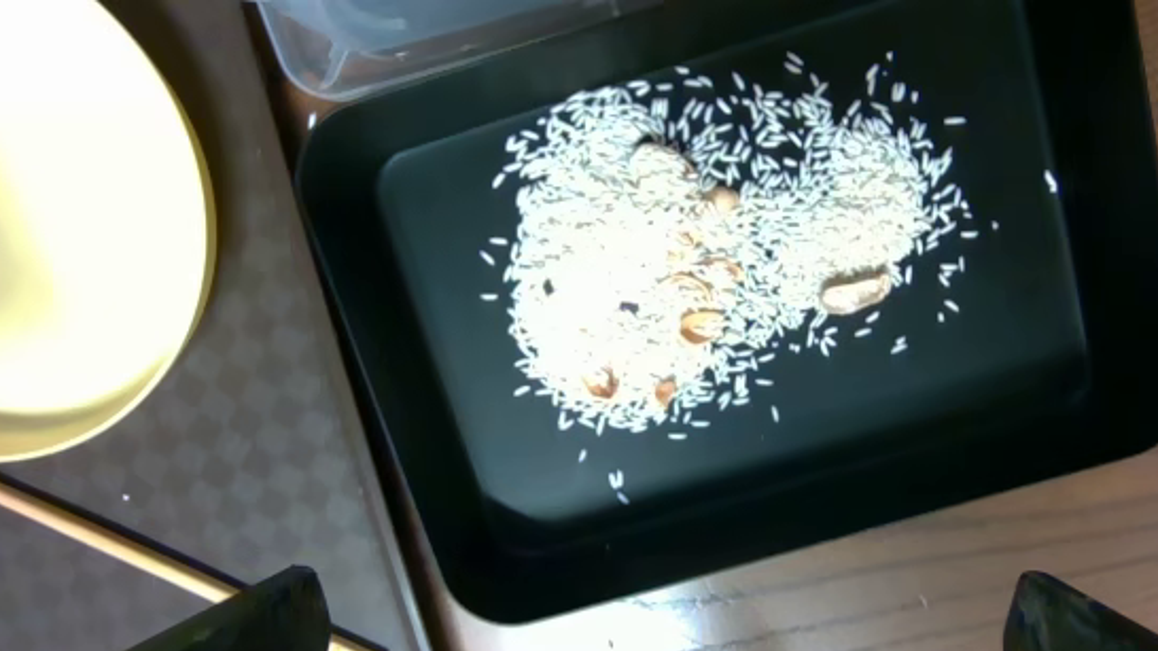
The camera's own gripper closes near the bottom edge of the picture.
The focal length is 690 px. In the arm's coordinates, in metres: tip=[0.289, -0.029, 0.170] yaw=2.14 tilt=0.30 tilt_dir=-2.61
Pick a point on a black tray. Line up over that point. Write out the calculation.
Black tray: at (1033, 389)
Going straight down, the gripper lands at: (653, 406)
Error right in the image ≈ 0.152 m
Error up in the image ≈ 0.009 m
Image right, in the arm's axes = (cos(yaw), sin(yaw)) = (cos(2.14), sin(2.14)) = (-0.539, 0.842)
Image up, in the arm's axes = (-sin(yaw), cos(yaw)) = (-0.842, -0.539)
Move = error right * image right + error up * image up = 0.152 * (-0.539, 0.842) + 0.009 * (-0.842, -0.539) = (-0.090, 0.123) m
New position = tip + move = (0.289, -0.029) + (-0.090, 0.123) = (0.199, 0.094) m
Distance to move = sqrt((-0.090)^2 + 0.123^2) = 0.152 m
Already lined up (within 0.02 m)? 0.152 >= 0.02, so no
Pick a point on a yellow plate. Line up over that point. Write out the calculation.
Yellow plate: at (100, 219)
Going straight down, the gripper lands at: (653, 406)
Error right in the image ≈ -0.211 m
Error up in the image ≈ 0.071 m
Image right, in the arm's axes = (cos(yaw), sin(yaw)) = (cos(2.14), sin(2.14)) = (-0.539, 0.842)
Image up, in the arm's axes = (-sin(yaw), cos(yaw)) = (-0.842, -0.539)
Move = error right * image right + error up * image up = -0.211 * (-0.539, 0.842) + 0.071 * (-0.842, -0.539) = (0.054, -0.216) m
New position = tip + move = (0.289, -0.029) + (0.054, -0.216) = (0.343, -0.245) m
Distance to move = sqrt(0.054^2 + (-0.216)^2) = 0.223 m
Already lined up (within 0.02 m)? 0.223 >= 0.02, so no
